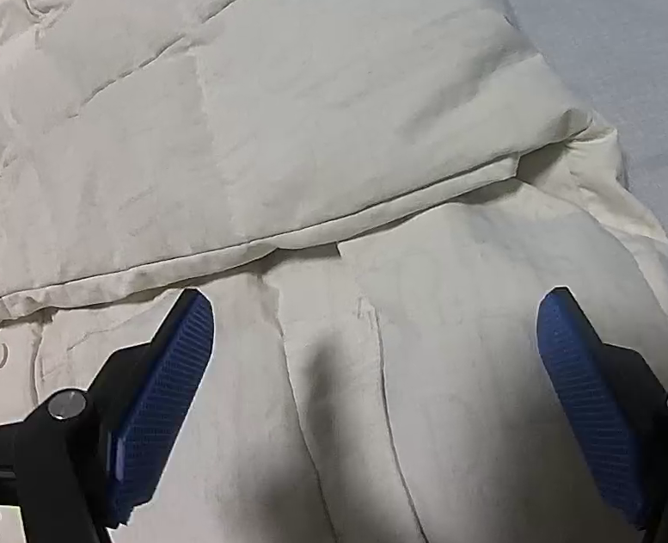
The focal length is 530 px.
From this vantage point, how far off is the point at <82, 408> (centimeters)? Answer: 7.8 cm
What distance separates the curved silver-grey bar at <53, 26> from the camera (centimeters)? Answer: Can't see any curved silver-grey bar
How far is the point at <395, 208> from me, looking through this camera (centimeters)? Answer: 15.2 cm
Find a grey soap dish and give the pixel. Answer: Not in this picture
